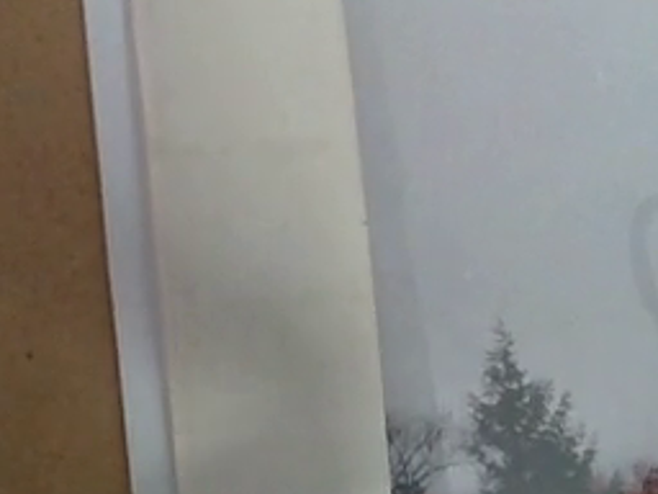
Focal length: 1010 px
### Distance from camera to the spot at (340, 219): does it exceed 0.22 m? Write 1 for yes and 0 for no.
0

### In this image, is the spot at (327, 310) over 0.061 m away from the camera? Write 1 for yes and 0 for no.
1

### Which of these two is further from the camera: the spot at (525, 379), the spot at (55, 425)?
the spot at (525, 379)

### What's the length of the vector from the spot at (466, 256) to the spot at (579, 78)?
about 0.028 m

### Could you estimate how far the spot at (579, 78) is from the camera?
about 0.134 m

